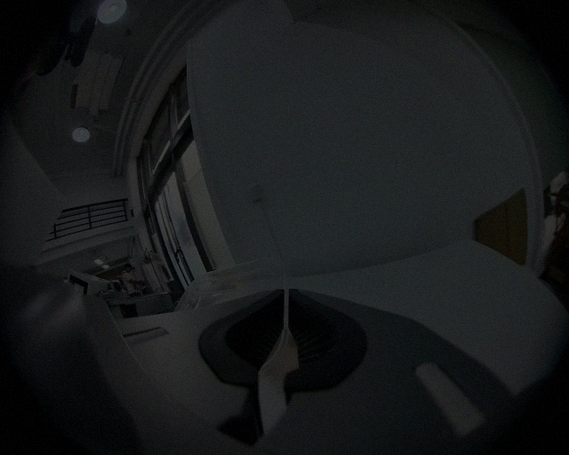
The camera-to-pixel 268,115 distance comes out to 62.9 centimeters.
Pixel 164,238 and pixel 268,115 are 300.4 centimeters apart.
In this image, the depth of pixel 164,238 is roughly 221.2 centimeters.
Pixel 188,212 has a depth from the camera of 158.9 centimeters.
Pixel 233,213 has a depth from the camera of 84.1 centimeters.
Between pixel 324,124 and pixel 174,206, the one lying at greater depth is pixel 174,206.
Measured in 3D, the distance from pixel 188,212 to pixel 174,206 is 54.7 centimeters.
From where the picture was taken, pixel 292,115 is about 57.8 centimeters away.
